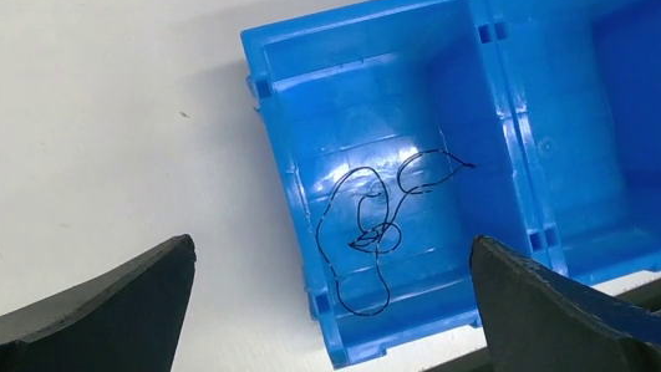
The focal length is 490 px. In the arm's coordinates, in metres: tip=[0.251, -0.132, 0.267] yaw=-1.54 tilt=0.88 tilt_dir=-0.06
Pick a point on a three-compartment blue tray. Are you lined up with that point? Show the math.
Three-compartment blue tray: pixel (539, 107)
Spot straight below the gripper: (310, 215)
Offset right in the image: about 0.202 m
Offset up in the image: about 0.084 m
Image right, in the arm's axes = (cos(yaw), sin(yaw)) = (cos(-1.54), sin(-1.54)) = (0.031, -1.000)
Image up, in the arm's axes = (-sin(yaw), cos(yaw)) = (1.000, 0.031)
Move = offset right * image right + offset up * image up = 0.202 * (0.031, -1.000) + 0.084 * (1.000, 0.031) = (0.090, -0.199) m
New position = tip + move = (0.251, -0.132) + (0.090, -0.199) = (0.341, -0.331) m
Length of the move = sqrt(0.090^2 + (-0.199)^2) = 0.218 m
Lined up (within 0.02 m)? 0.218 >= 0.02, so no
